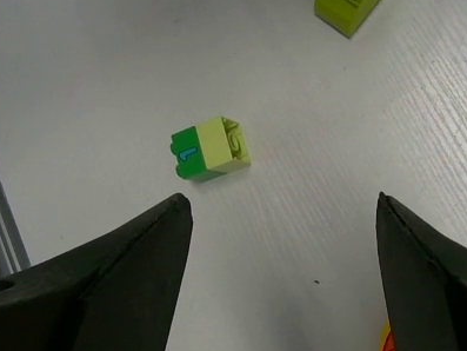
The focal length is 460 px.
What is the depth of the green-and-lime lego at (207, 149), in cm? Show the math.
True size ≈ 4.8 cm
Edges: (178, 159), (244, 137)
Size in pixels = √((244 - 178)² + (159 - 137)²) = 70 px
Depth = focal length × true size / size in pixels = 460 × 4.8 / 70 = 31.5 cm
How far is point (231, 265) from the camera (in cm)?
32.1
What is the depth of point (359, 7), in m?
0.293
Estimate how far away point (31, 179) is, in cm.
37.8
